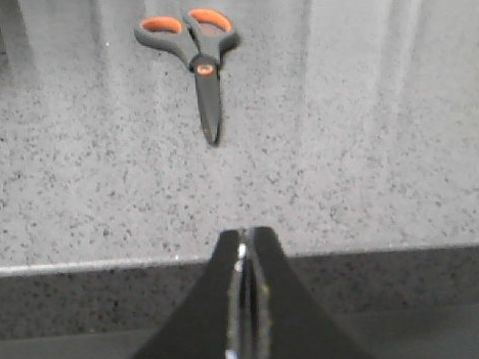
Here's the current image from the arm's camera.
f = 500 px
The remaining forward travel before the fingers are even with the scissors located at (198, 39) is 28.0 centimeters.
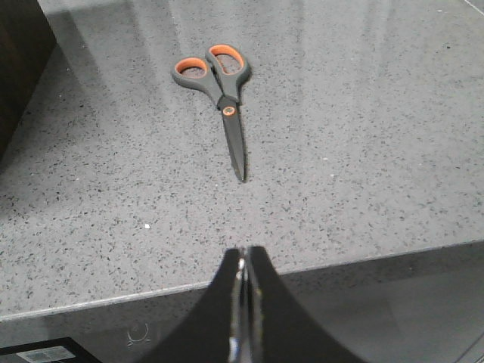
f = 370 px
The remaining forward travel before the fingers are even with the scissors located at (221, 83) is 27.5 centimeters.
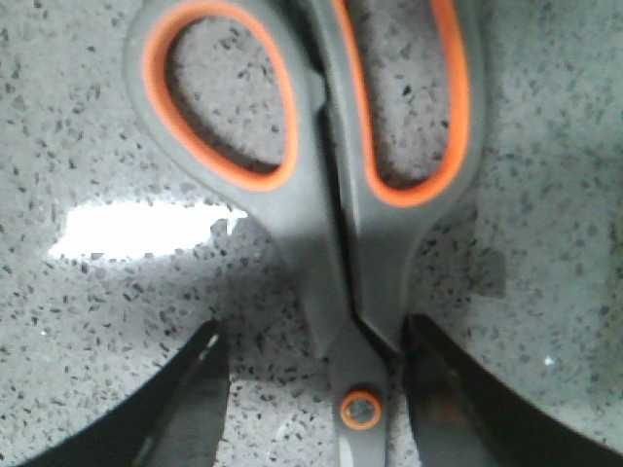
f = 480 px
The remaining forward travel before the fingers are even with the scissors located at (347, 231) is 0.8 centimeters.
